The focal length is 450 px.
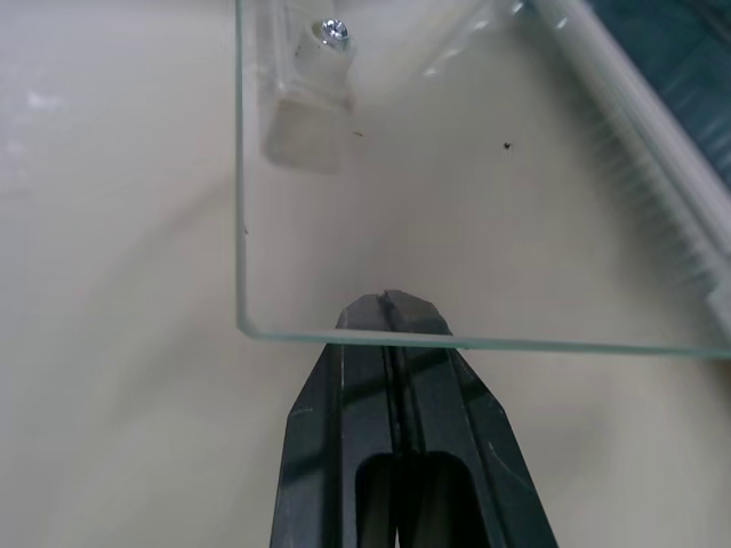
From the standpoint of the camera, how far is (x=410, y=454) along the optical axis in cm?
6.1

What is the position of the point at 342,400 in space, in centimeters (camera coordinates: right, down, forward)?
(-0.3, 1.8, 6.5)

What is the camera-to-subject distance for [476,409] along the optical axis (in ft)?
0.21

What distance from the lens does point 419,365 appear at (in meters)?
0.07

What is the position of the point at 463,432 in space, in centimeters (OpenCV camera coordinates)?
(1.4, 2.2, 6.1)

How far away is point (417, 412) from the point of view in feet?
0.21

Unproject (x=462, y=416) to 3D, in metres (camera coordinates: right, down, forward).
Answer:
(0.014, 0.020, 0.063)

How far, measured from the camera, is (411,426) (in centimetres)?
6.3

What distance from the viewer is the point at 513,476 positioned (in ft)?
0.19

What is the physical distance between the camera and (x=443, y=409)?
0.06m

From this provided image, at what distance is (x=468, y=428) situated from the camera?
0.06m

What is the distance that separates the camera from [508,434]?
0.06m
